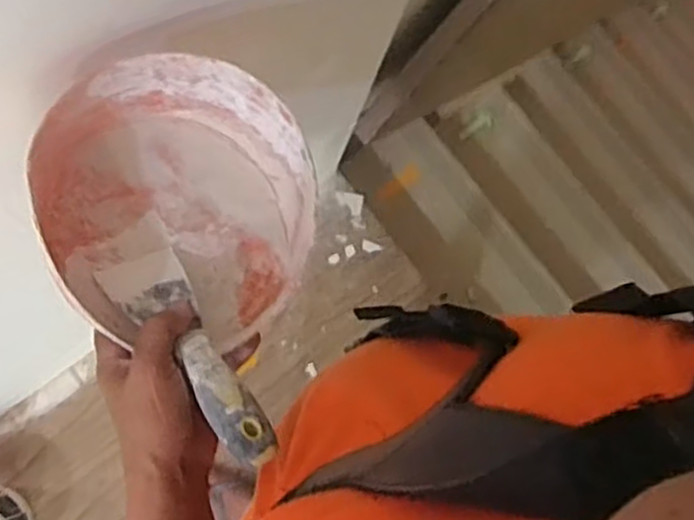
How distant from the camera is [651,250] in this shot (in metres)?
2.134

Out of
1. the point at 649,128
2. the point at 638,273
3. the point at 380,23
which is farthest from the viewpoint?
the point at 649,128

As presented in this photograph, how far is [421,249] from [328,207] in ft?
0.999

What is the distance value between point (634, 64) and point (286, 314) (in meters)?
1.539

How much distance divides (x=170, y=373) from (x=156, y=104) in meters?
0.216

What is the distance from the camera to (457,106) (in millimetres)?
1851

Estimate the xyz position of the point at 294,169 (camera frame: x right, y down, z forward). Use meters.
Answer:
(-0.040, -0.067, 0.580)

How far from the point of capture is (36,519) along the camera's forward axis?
52.53 inches

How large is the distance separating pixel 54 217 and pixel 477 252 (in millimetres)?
1272

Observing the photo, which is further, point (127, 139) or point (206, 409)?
point (127, 139)

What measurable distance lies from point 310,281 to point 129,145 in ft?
2.947

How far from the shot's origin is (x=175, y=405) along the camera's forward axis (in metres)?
0.475

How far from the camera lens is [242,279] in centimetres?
57.7

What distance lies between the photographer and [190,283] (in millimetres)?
556

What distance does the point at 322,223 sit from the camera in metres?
1.476

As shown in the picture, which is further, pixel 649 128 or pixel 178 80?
pixel 649 128

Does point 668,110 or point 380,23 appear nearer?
point 380,23

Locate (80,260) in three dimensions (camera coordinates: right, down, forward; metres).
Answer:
(-0.191, 0.001, 0.541)

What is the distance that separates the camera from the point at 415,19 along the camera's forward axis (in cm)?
110.8

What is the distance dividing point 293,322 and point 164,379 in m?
0.979

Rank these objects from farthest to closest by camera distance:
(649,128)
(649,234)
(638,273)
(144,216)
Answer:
1. (649,128)
2. (649,234)
3. (638,273)
4. (144,216)

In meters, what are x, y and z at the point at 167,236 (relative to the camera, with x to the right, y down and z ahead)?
(-0.135, -0.017, 0.569)

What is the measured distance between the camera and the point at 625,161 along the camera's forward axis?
2.136 m
